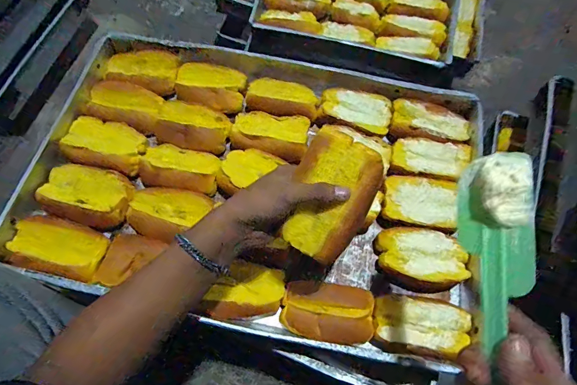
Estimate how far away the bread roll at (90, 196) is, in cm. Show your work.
Edges: (36, 189), (125, 218)
Real span ≈ 13.1 cm
Span in the image = √((125 - 36)² + (218 - 189)²) = 94 px
Focal length ≈ 360 px
Distance = focal length × real span / span in the image = 360 × 13.1 / 94 = 50.2 cm
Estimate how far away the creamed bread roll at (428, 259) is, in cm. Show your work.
Edges: (376, 260), (469, 259)
Real span ≈ 12.4 cm
Span in the image = √((469 - 376)² + (260 - 259)²) = 93 px
Distance = focal length × real span / span in the image = 360 × 12.4 / 93 = 48.0 cm
